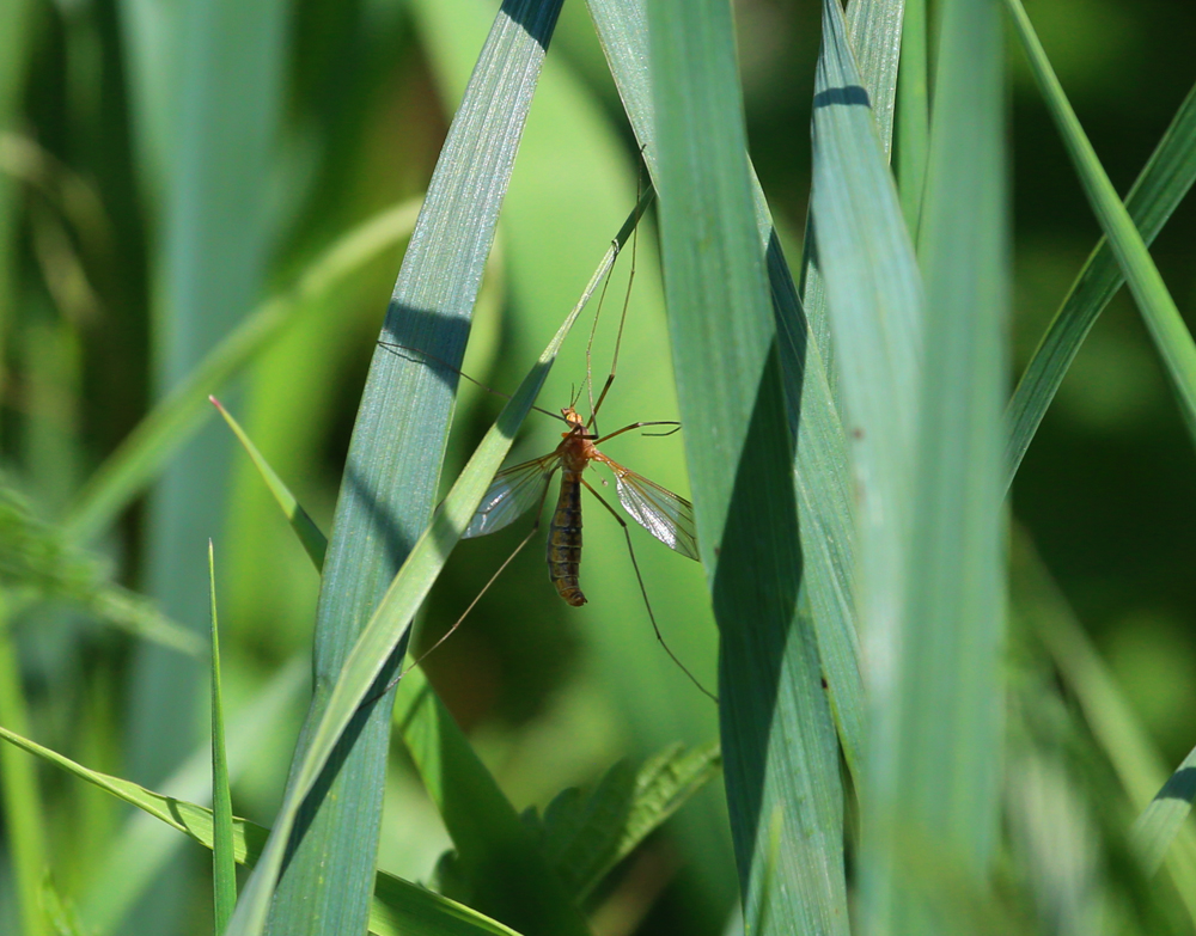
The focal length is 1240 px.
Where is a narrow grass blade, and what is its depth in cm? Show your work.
Pixel: (219, 772)
Edge pixels: (208, 543), (223, 930)
Span in the image = sqrt((223 - 208)^2 + (930 - 543)^2) = 387 px
Real span ≈ 4.1 cm
Depth = focal length * real span / span in the image = 1240 * 4.1 / 387 = 13.1 cm
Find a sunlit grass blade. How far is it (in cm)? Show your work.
Pixel: (397, 625)
Edge pixels: (254, 930), (642, 201)
Span in the image = sqrt((642 - 254)^2 + (930 - 201)^2) = 826 px
Real span ≈ 8.8 cm
Depth = focal length * real span / span in the image = 1240 * 8.8 / 826 = 13.2 cm
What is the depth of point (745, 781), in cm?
13.1
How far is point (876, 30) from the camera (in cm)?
15.0
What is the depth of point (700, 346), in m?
0.13
